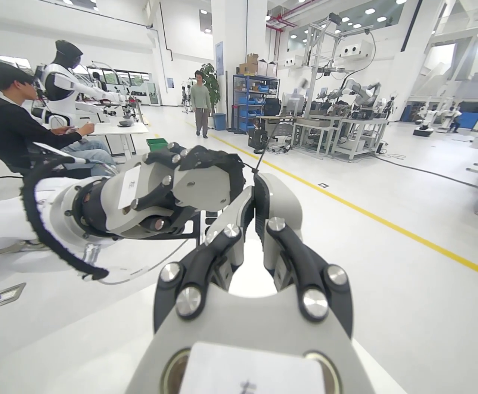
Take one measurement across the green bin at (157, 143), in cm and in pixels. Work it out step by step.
Real span ≈ 23.5 cm
Edges: (148, 145), (166, 141)
Span in pixels = √((166 - 148)² + (145 - 141)²) = 18 px
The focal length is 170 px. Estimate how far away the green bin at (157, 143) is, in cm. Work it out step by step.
Distance = focal length · real span / span in pixels = 170 · 23.5 / 18 = 221.9 cm
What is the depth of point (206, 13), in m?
5.676
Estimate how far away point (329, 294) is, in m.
0.062
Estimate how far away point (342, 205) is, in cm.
203.9
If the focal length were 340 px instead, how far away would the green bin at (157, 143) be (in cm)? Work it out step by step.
Distance = focal length · real span / span in pixels = 340 · 23.5 / 18 = 443.9 cm
